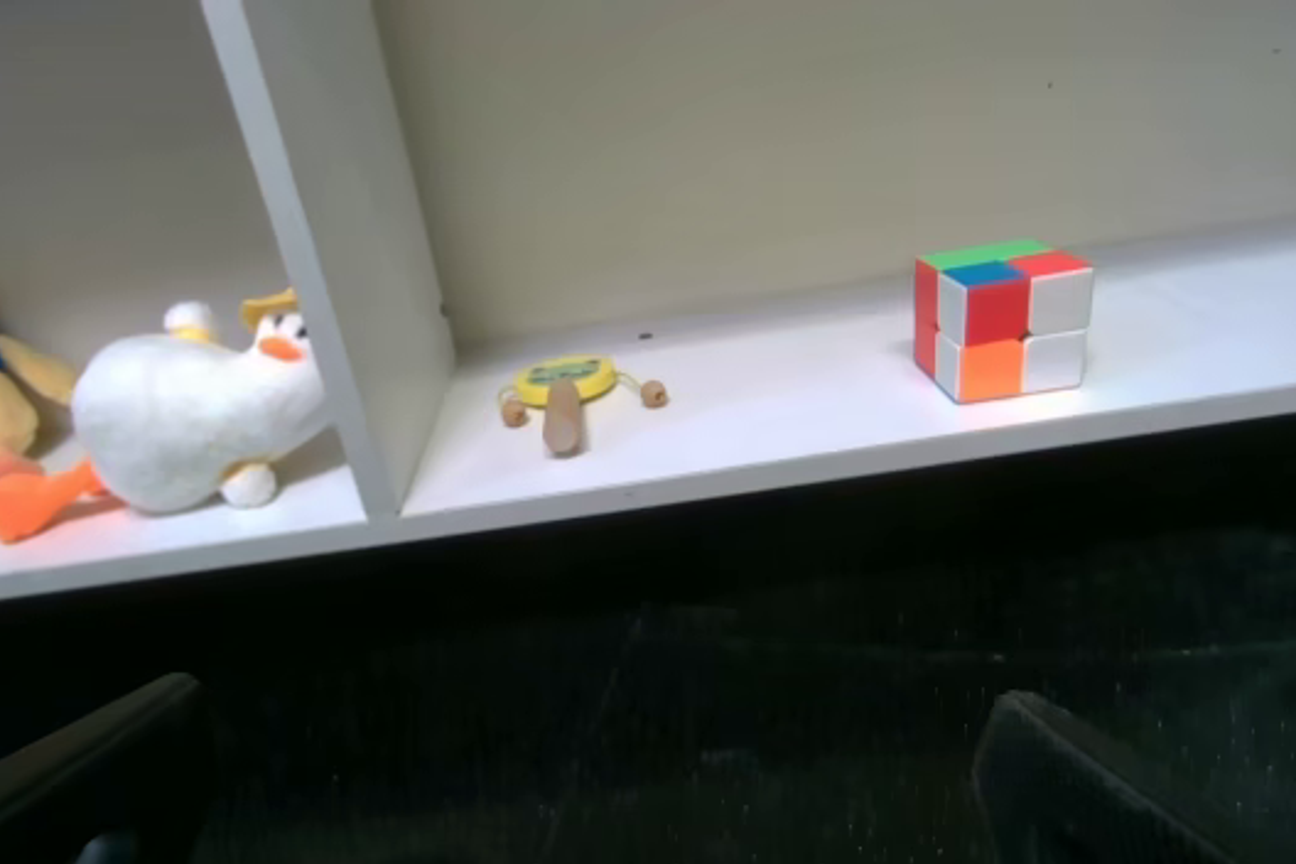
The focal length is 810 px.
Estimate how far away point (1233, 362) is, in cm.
32.5
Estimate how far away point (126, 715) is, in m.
0.083
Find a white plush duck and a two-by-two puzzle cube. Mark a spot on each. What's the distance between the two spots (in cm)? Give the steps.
White plush duck: at (195, 413), depth ≈ 32.2 cm
Two-by-two puzzle cube: at (1002, 295), depth ≈ 30.6 cm
Gap across the image ≈ 32.0 cm
Depth gap = 32.2 − 30.6 = 1.6 cm
Straight-line distance = √(gap across the image² + depth gap²) = √(32.0² + 1.6²) = 32.0 cm
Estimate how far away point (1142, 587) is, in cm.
33.8
